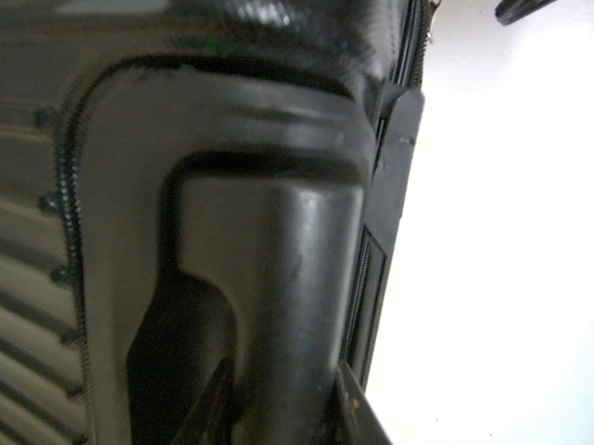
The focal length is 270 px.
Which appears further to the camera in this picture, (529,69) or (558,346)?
(558,346)

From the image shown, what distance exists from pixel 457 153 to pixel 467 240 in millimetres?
70

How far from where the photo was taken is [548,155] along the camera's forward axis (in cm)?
21.0

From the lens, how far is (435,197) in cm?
23.6

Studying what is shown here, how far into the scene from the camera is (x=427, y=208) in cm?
24.0

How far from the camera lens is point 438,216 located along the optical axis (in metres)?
0.24

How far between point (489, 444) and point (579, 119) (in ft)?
0.88

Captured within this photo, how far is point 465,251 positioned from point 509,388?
0.401ft

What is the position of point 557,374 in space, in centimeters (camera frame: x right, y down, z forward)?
(21.5, 11.9, 23.4)

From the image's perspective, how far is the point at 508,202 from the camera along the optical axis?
0.22 meters

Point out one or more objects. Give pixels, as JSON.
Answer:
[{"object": "carry handle", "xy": [273, 274]}]

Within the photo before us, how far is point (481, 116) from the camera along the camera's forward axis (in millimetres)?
218

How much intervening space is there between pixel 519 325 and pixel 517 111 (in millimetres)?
163

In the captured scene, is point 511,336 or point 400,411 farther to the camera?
point 400,411

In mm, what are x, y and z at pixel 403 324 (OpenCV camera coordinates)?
(101, 92, 263)

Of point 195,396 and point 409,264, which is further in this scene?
point 409,264

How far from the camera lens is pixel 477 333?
246 millimetres

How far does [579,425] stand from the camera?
9.29 inches
